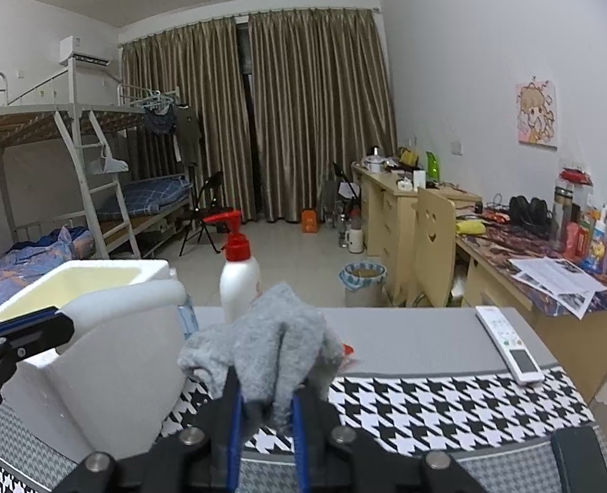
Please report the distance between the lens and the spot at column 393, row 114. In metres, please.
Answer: Around 3.32 m
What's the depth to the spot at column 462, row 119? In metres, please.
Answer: Around 1.76 m
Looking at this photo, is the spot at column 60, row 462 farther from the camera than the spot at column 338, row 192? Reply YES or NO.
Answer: NO
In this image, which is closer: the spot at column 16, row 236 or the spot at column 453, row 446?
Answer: The spot at column 453, row 446
